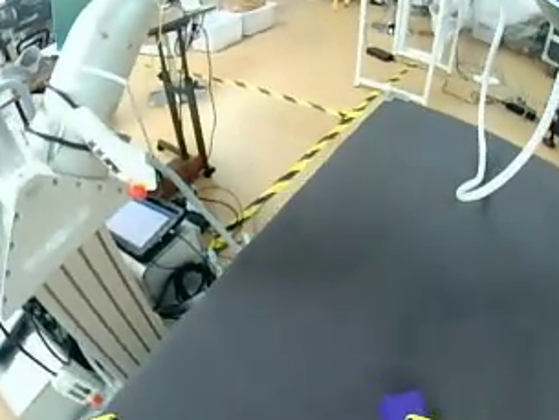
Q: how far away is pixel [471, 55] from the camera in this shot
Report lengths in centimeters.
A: Estimated at 284.2 cm.
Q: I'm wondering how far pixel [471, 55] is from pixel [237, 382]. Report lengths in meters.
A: Looks like 3.385 m.
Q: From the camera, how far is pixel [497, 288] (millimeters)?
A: Close to 369 mm.
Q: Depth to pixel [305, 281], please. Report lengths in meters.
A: That's 0.386 m.
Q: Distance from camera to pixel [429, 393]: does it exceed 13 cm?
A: yep
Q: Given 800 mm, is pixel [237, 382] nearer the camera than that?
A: yep
